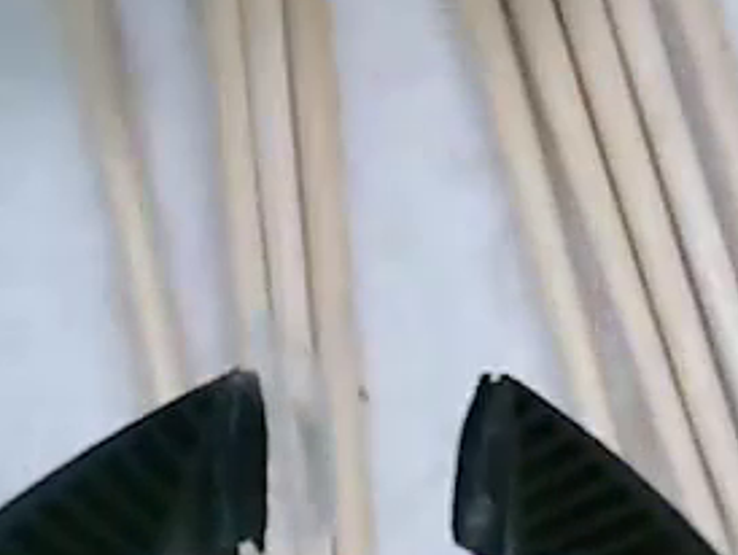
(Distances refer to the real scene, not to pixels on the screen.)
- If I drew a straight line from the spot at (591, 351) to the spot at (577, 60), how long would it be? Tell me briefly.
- Just about 1.9 inches.
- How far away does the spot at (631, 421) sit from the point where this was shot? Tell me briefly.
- 8.3 inches from the camera.
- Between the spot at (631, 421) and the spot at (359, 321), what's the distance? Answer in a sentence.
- That's roughly 1.9 inches.
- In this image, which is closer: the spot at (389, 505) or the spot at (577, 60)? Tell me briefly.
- Looks like the spot at (577, 60).
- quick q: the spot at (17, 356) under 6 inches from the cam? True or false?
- False
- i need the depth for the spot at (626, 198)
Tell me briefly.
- 7.7 inches, roughly.
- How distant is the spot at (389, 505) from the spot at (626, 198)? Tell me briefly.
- Somewhere around 2.7 inches.
